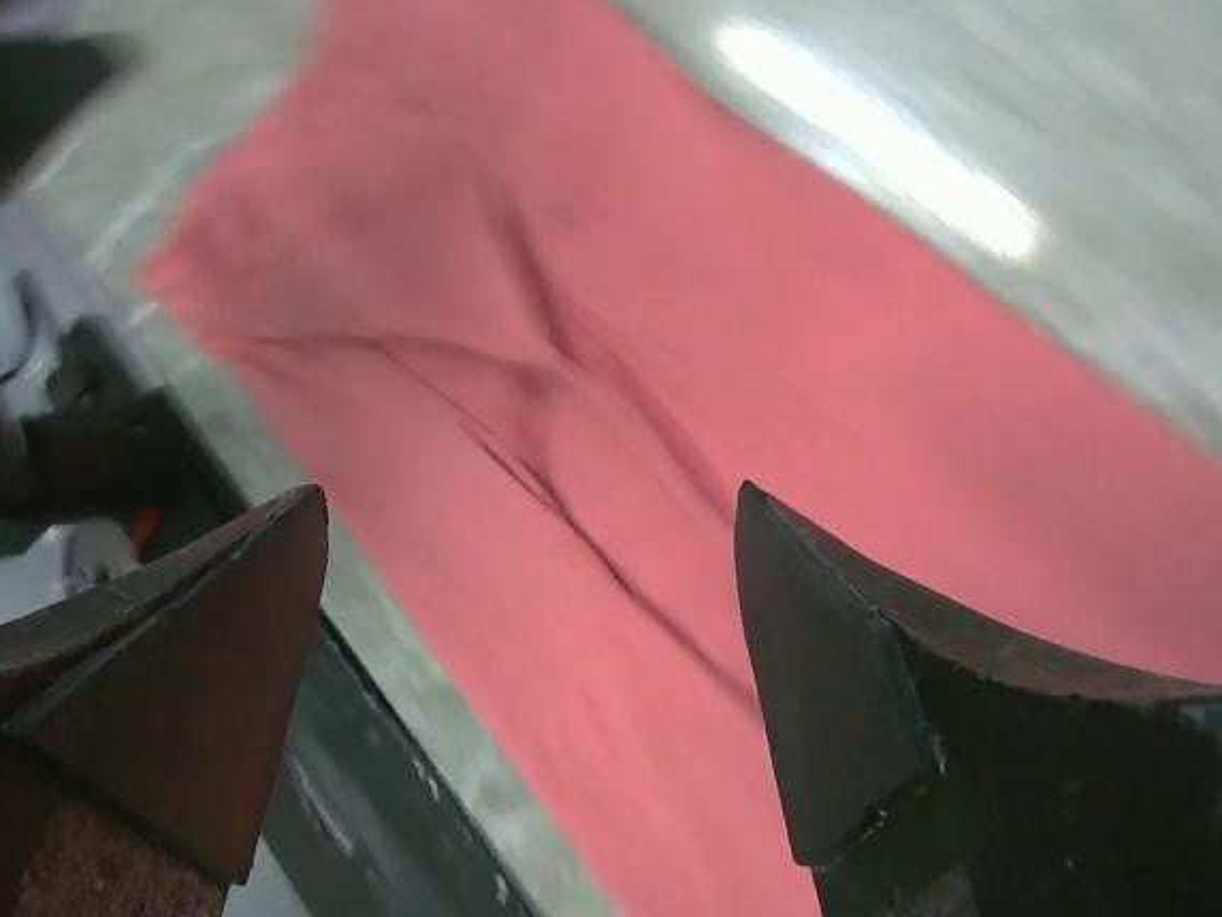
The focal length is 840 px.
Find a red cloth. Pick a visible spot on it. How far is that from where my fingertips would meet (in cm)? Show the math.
Where the fingertips would meet: at (525, 505), depth ≈ 14.9 cm
Red cloth: at (527, 297), depth ≈ 35.3 cm
Ahead = object depth − fingertip depth = 35.3 − 14.9 = 20.4 cm
Right of the fingertips ≈ -0.6 cm
Down from the fingertips ≈ -6.2 cm
Total distance = √(ahead² + right² + down²) = √(20.4² + (-0.6)² + (-6.2)²) = 21.3 cm
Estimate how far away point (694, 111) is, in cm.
31.4
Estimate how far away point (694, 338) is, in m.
0.32
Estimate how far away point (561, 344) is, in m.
0.34
